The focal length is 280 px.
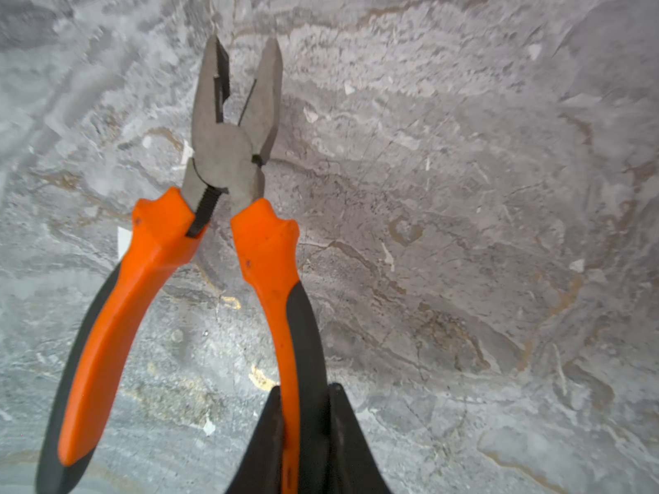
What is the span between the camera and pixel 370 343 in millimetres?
131

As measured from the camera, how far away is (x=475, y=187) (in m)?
0.13

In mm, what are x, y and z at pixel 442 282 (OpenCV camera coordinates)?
(50, 15, 129)

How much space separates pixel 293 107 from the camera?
12.2cm

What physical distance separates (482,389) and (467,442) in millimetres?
25

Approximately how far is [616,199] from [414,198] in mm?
84

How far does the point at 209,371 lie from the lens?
13.2 cm

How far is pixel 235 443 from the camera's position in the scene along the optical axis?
136 mm

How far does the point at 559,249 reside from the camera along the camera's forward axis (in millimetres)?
128

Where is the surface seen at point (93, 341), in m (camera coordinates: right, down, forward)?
(-0.071, 0.026, 0.078)

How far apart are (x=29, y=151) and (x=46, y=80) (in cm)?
3.2

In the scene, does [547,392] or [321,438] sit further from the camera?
[547,392]

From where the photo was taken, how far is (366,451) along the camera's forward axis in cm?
6.7

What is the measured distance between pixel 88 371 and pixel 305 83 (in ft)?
0.41

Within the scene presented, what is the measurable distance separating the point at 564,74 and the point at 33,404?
290mm

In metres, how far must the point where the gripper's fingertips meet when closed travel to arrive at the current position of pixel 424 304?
0.07

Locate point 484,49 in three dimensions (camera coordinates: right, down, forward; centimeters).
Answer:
(6.5, -7.8, 12.1)

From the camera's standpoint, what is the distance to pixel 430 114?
12.3cm

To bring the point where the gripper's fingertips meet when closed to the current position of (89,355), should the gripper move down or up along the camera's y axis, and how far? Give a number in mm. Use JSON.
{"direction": "up", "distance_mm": 20}

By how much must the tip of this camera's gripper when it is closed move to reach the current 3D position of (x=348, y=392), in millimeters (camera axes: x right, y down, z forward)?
(15, 15, 38)

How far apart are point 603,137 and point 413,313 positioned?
10.4 cm

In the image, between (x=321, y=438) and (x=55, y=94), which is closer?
(x=321, y=438)

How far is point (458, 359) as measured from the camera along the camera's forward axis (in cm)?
13.2

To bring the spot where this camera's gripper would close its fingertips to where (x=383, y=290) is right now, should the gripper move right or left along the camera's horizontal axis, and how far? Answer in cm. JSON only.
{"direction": "right", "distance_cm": 3.1}
